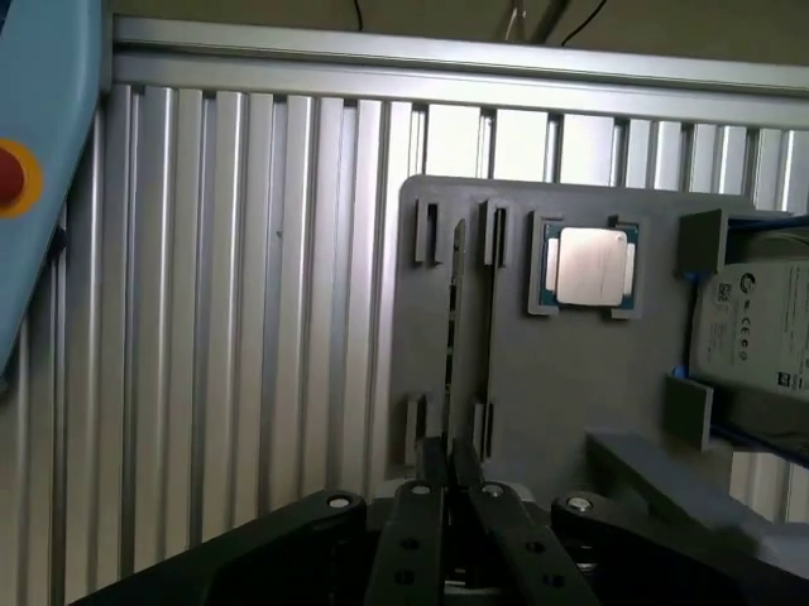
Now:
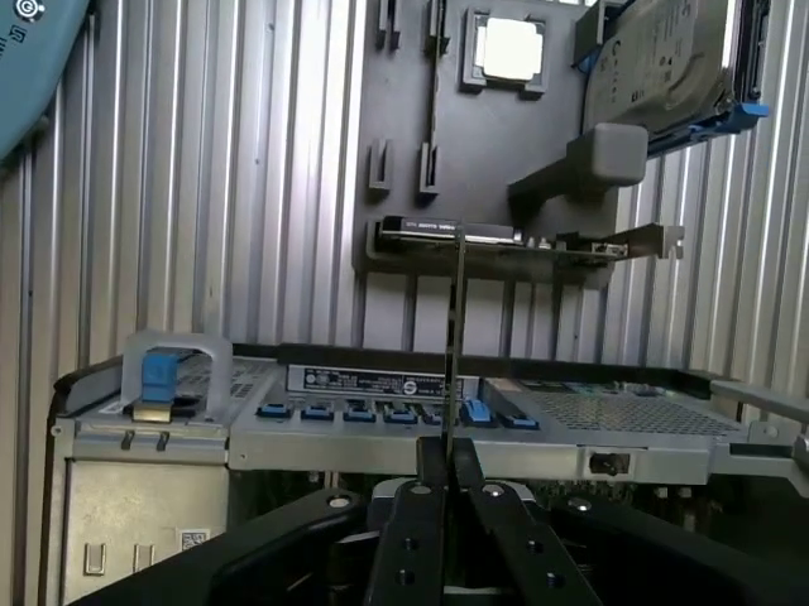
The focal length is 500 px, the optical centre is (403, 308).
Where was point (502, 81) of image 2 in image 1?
[580, 306]
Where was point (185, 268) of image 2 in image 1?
[175, 542]
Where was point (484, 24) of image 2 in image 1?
[557, 236]
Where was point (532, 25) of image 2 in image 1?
[622, 233]
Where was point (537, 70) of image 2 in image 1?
[628, 290]
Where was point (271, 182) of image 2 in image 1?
[280, 435]
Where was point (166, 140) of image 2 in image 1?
[150, 388]
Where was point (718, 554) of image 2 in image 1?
on the gripper
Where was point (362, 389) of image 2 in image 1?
out of view
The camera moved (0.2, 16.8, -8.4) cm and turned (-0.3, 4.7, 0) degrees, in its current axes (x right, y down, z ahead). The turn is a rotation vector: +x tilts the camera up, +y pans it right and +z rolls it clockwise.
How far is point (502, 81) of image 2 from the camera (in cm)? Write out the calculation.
Match in image 1: (580, 306)
Lens distortion: small
Without the rotation = (580, 306) rotated by (0.3, -4.7, 0) degrees = (535, 303)
Parallax in y = 303 − 81 = 222 px
Pixels from centre = 303 − 308 = -5 px
Depth = (focal length × move down − pixels from centre × move ahead) / parallax = (500 × 16.8 − (-5) × (-8.4)) / 222 = (8400 − 42) / 222 = 8358 / 222 = 37.6 cm
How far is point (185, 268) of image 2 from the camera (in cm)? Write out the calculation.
Match in image 1: (175, 542)
Lens distortion: small
Without the rotation = (175, 542) rotated by (0.3, -4.7, 0) degrees = (124, 549)
Parallax in y = 549 − 268 = 281 px
Pixels from centre = 549 − 308 = 241 px
Depth = (focal length × move down − pixels from centre × move ahead) / parallax = (500 × 16.8 − 241 × (-8.4)) / 281 = (8400 − (-2024.4)) / 281 = 10424.4 / 281 = 37.1 cm
